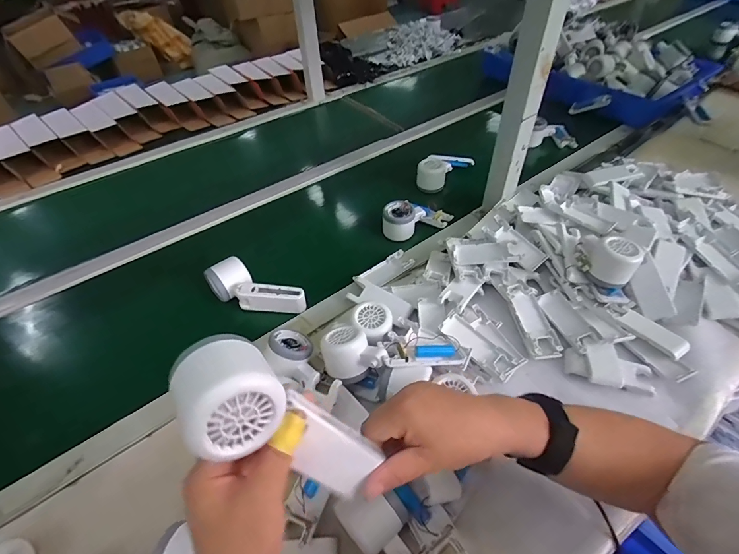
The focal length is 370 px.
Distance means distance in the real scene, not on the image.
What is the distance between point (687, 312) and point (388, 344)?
415mm

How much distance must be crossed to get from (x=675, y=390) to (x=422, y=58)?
1.135m

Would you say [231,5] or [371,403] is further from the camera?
[231,5]

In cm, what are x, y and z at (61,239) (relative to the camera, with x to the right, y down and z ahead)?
(-141.3, -17.1, 170.8)

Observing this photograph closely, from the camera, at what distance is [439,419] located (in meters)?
0.299

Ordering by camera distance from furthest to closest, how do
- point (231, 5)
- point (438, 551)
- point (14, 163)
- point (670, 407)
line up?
1. point (231, 5)
2. point (14, 163)
3. point (670, 407)
4. point (438, 551)

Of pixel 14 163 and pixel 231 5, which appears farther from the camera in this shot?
pixel 231 5

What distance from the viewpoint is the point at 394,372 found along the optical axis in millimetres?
445

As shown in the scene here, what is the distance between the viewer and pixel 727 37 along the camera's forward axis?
110.1 cm

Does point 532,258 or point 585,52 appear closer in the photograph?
point 532,258

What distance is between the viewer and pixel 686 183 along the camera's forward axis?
2.235 ft

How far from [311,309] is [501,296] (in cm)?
29.0

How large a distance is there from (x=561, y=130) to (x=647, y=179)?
0.810 feet

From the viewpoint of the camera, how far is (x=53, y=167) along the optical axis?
2.770 ft

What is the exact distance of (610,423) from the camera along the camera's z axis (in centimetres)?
33.0

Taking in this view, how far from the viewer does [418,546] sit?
0.360 metres

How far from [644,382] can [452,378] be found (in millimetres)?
246

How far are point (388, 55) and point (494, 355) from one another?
43.66 inches

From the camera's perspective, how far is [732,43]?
3.679 feet

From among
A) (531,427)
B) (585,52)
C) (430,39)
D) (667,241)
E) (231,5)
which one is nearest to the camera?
(531,427)

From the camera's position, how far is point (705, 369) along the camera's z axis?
0.471 meters

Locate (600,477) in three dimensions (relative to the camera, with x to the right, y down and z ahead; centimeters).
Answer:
(19.9, 17.3, 32.0)

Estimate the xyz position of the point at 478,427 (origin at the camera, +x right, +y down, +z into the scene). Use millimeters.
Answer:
(88, 121, 300)
